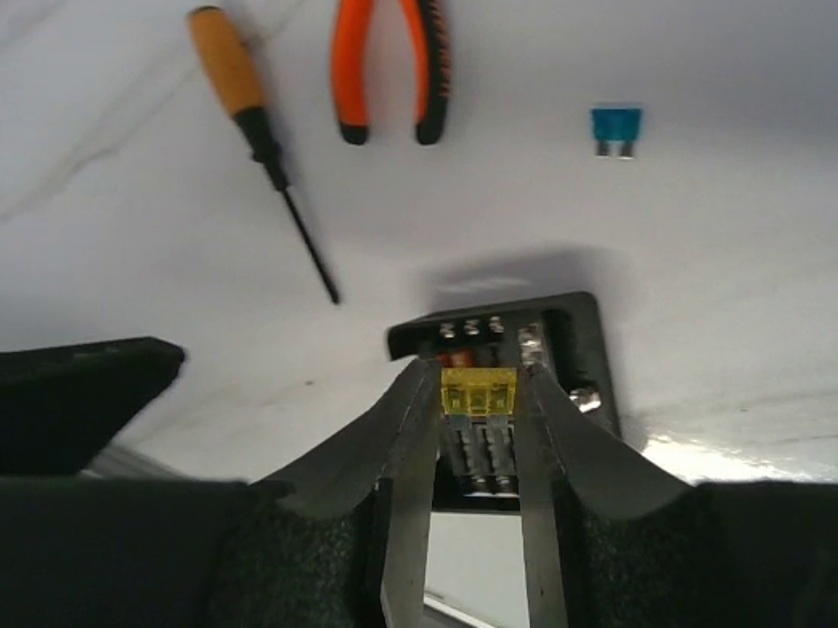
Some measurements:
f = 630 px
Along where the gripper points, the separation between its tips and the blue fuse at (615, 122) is 126 mm.
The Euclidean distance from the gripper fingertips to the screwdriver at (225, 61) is 242 mm.
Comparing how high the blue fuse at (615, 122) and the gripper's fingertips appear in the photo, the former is higher.
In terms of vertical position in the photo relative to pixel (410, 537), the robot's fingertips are further up.
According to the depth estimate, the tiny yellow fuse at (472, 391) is 146 mm from the camera.
